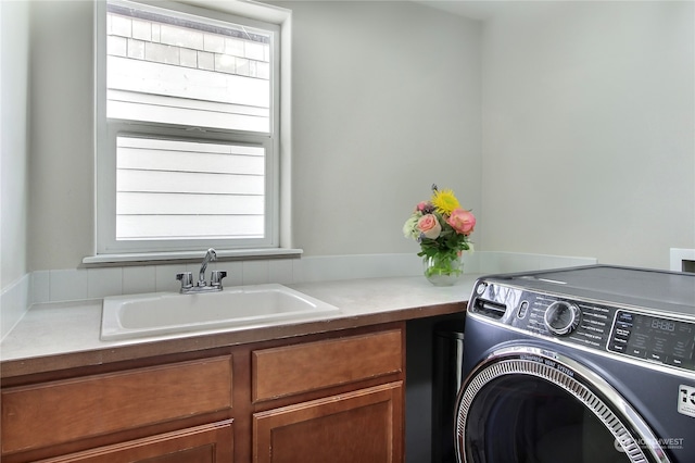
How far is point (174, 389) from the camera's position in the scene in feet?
3.43

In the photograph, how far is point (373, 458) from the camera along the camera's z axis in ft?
4.43

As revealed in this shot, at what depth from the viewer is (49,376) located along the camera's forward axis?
0.92 metres

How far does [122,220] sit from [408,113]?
4.96 feet

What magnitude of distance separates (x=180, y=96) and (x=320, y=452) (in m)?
1.55

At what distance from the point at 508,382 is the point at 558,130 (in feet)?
4.56

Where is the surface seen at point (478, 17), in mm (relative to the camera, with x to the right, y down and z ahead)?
(777, -1268, 2410)

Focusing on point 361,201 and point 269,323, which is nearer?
point 269,323

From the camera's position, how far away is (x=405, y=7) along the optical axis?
2211mm

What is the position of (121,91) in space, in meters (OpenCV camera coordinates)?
(-0.95, -0.58, 1.69)

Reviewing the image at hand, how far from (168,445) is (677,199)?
6.36 feet

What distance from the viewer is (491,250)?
240 centimetres

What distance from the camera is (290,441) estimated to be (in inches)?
47.3

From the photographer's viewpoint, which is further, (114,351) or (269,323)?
(269,323)

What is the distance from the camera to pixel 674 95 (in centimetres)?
157

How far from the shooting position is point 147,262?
64.8 inches

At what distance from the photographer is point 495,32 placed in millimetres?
2367

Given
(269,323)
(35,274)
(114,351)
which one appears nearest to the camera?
(114,351)

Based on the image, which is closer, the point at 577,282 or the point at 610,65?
the point at 577,282

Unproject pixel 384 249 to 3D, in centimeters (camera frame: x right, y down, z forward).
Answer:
(20, 10, 217)

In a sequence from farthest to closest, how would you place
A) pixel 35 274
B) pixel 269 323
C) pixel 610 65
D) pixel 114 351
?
pixel 610 65 → pixel 35 274 → pixel 269 323 → pixel 114 351

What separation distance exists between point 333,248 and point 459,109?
1.14 m

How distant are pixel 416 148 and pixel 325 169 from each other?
57cm
